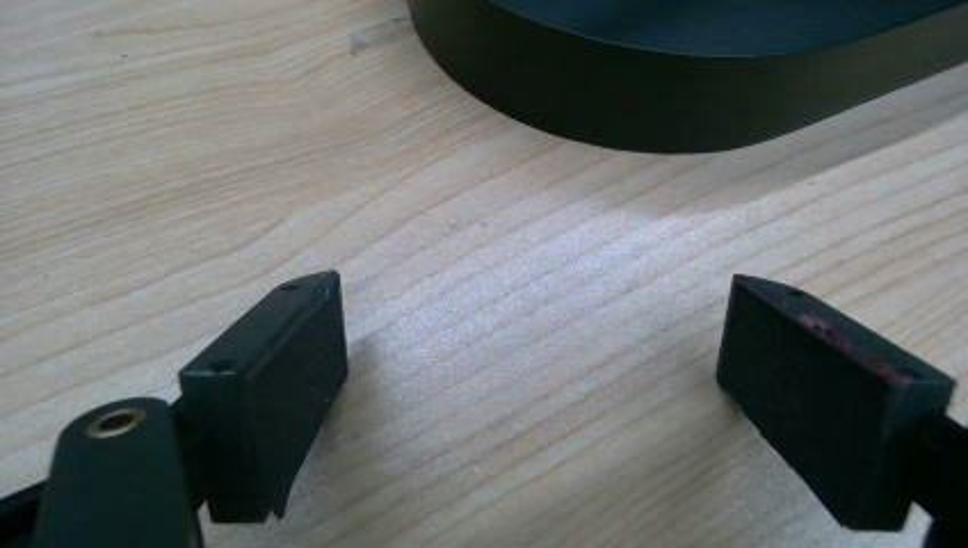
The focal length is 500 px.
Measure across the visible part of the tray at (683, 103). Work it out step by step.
Actual span: about 14.1 cm
Edge pixels: (450, 76), (928, 76)
Span in the image = 928 - 450 = 478 px
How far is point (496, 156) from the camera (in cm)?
13.7
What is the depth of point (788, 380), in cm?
7.3
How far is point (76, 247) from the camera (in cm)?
12.1
